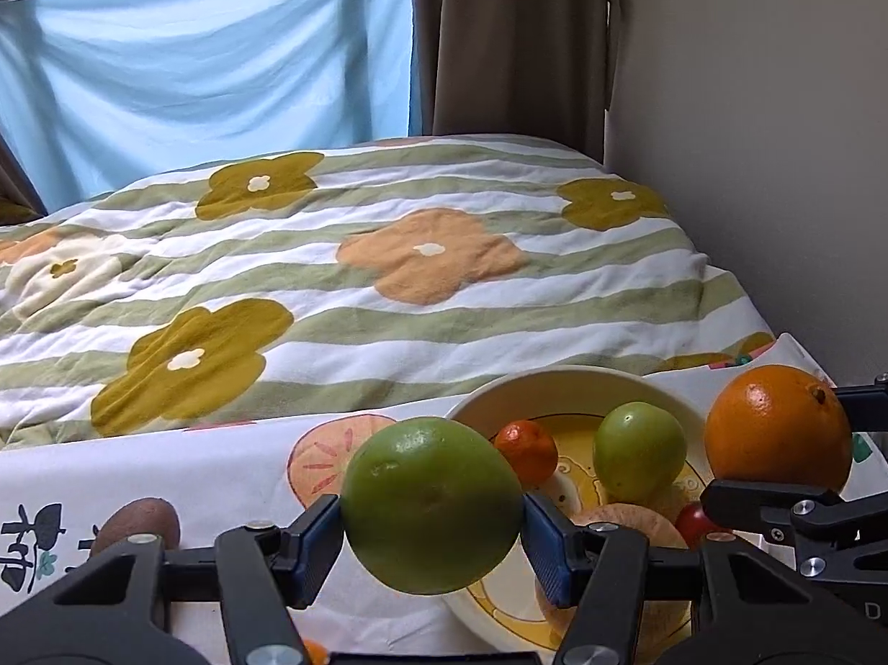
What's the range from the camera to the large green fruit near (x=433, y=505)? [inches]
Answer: 4.9 inches
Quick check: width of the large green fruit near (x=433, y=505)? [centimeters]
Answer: 4.5 centimeters
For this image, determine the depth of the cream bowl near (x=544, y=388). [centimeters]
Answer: 33.5 centimeters
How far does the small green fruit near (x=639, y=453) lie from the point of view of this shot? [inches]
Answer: 10.6 inches
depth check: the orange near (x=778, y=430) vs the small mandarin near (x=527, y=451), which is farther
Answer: the small mandarin
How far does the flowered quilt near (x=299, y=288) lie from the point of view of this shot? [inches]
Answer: 30.2 inches
